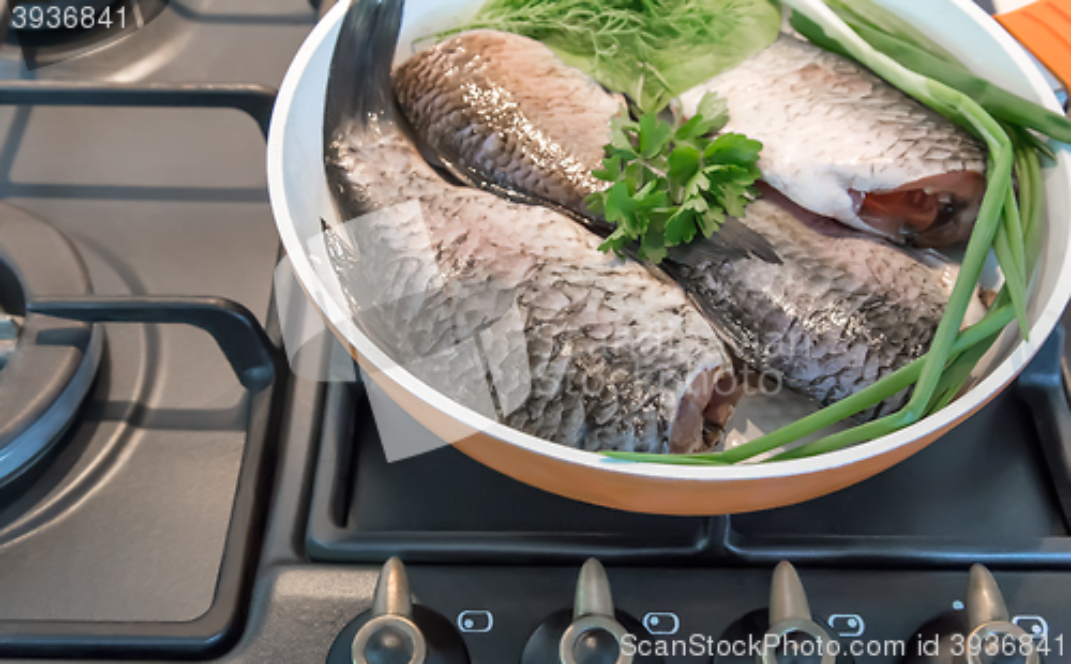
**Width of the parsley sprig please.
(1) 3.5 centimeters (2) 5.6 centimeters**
2

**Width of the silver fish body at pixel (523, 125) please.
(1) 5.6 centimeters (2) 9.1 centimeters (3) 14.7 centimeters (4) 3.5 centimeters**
1

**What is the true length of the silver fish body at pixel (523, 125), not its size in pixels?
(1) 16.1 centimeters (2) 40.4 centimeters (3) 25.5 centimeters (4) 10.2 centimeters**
1

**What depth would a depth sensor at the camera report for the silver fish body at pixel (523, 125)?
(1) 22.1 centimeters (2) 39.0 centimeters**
2

